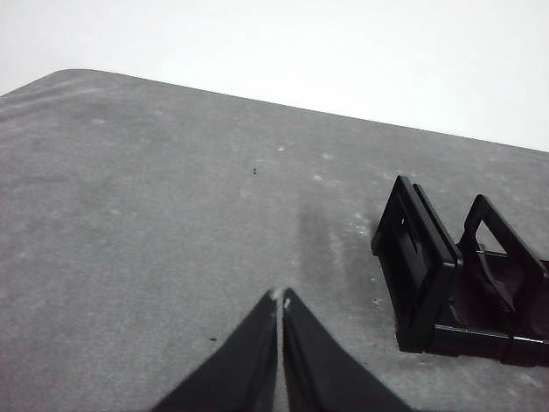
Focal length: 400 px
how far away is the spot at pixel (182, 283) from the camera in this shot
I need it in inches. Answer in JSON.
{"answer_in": 11.6}
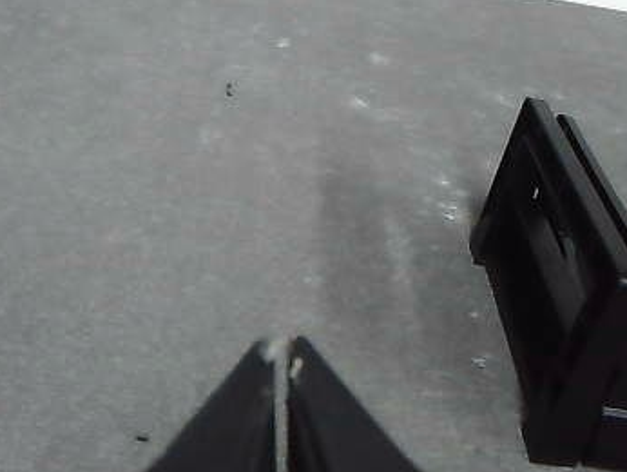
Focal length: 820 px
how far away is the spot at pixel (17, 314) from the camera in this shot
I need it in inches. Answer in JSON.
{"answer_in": 11.5}
